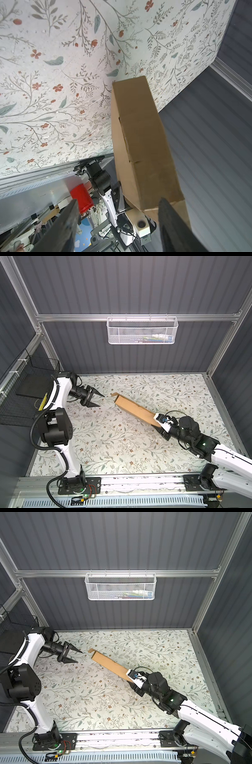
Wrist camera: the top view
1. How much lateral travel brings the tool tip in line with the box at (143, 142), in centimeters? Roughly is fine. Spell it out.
three centimetres right
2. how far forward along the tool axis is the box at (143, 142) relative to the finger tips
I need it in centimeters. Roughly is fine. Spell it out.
nine centimetres
